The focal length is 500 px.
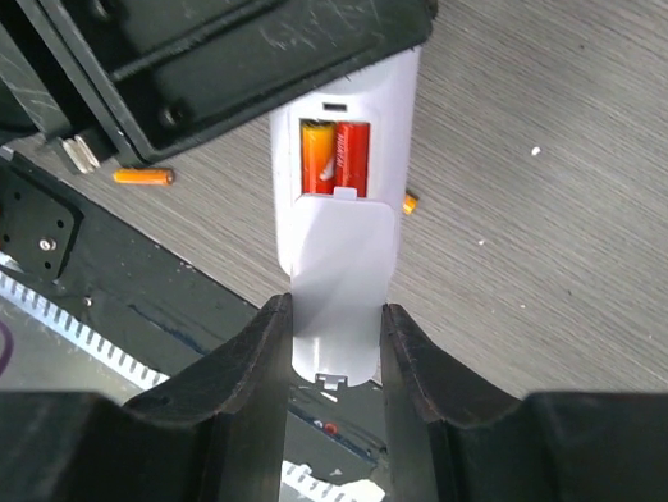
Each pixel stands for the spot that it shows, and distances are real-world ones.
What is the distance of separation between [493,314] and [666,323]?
0.328 feet

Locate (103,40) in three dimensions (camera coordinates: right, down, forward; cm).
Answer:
(-5.7, -5.2, 12.3)

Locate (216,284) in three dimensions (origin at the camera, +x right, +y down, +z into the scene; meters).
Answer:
(-0.085, 0.025, 0.368)

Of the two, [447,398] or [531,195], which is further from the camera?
[531,195]

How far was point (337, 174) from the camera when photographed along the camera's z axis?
0.153 metres

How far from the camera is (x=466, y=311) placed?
1.061 ft

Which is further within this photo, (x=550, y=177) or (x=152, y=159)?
(x=550, y=177)

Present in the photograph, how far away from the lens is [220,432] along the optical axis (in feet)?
0.186

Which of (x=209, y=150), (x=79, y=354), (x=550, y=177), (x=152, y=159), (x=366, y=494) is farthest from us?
(x=79, y=354)

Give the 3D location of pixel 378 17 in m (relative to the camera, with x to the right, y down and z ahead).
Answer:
(0.011, -0.056, 0.120)

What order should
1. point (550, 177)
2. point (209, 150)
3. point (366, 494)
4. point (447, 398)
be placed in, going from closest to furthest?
1. point (447, 398)
2. point (550, 177)
3. point (209, 150)
4. point (366, 494)

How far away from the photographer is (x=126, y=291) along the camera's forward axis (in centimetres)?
39.1

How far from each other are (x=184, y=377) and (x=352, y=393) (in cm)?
29.4

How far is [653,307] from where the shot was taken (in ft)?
0.954

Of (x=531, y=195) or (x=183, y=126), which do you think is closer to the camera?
(x=183, y=126)

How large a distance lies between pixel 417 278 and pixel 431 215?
0.043 m

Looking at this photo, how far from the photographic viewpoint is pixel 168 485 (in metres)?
0.050

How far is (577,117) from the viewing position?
0.884 ft

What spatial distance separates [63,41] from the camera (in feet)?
0.394

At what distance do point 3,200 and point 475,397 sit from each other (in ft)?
1.362

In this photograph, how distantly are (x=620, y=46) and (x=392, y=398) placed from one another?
249mm

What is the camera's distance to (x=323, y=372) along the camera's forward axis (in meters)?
0.153

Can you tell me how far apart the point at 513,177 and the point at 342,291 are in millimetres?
189
